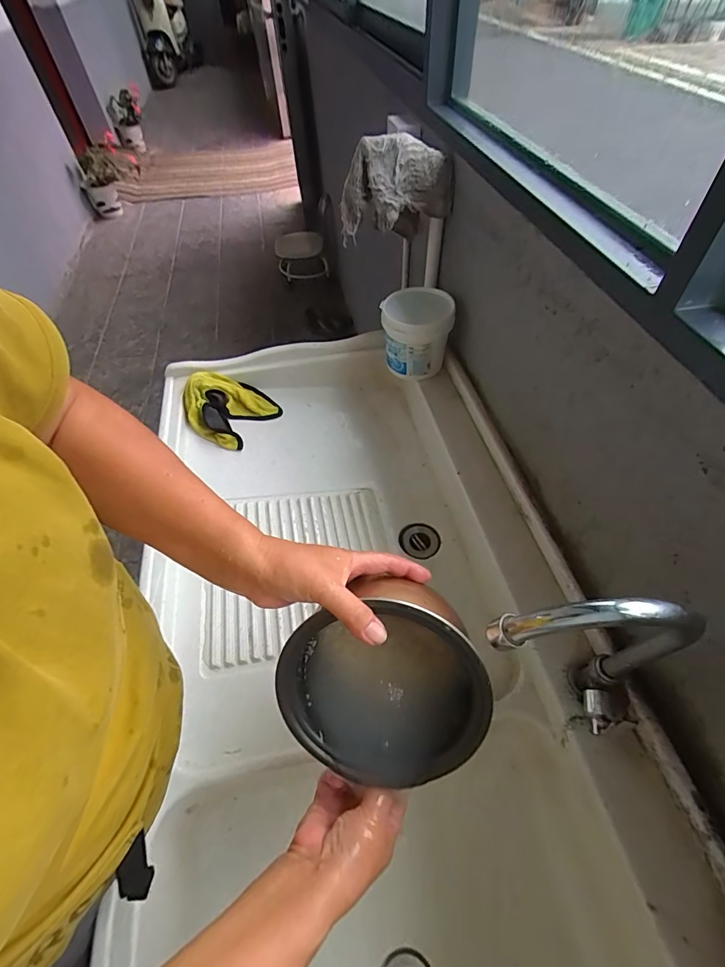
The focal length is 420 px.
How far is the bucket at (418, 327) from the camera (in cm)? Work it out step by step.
Edge pixels: (418, 287), (418, 380)
Actual size ≈ 17.3 cm
Apparent size = 380 - 287 = 93 px
Distance from the camera = focal length * actual size / apparent size = 420 * 17.3 / 93 = 78.1 cm
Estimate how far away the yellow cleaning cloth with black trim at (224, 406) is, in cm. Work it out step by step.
Edge pixels: (190, 375), (278, 418)
Actual size ≈ 18.6 cm
Apparent size = sqrt((278 - 190)^2 + (418 - 375)^2) = 98 px
Distance from the camera = focal length * actual size / apparent size = 420 * 18.6 / 98 = 79.7 cm
